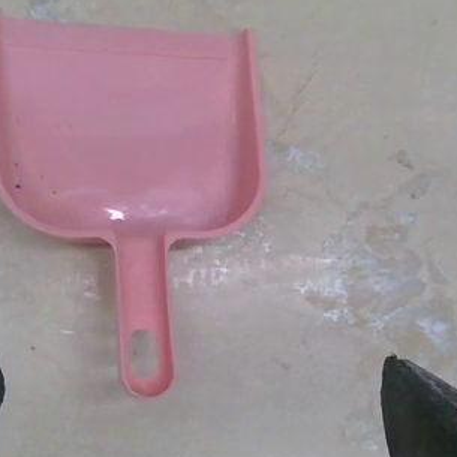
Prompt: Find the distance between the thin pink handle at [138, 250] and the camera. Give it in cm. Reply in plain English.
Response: Approximately 32.9 cm.

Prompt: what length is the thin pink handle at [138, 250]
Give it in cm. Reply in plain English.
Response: About 8.2 cm.

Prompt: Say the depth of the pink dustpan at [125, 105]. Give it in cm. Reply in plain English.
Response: About 35.2 cm from the camera.

